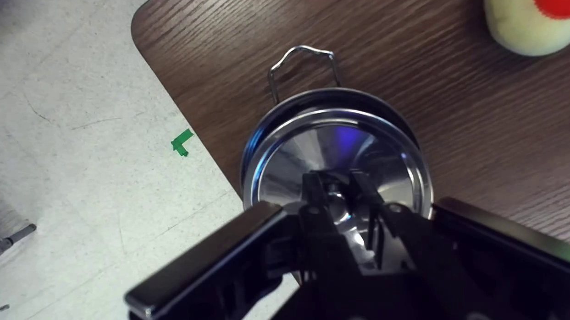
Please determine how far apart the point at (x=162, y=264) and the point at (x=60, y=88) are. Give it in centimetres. It's about 59.8 cm.
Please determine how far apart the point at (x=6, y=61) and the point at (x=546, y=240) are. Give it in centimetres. It's about 122.3 cm.
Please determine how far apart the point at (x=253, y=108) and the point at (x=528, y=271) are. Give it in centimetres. It's about 15.5 cm.
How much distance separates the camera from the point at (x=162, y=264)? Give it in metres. 1.065 m from the camera.
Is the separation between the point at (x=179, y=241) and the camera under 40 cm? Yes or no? no
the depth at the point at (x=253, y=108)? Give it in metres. I'd estimate 0.206 m.
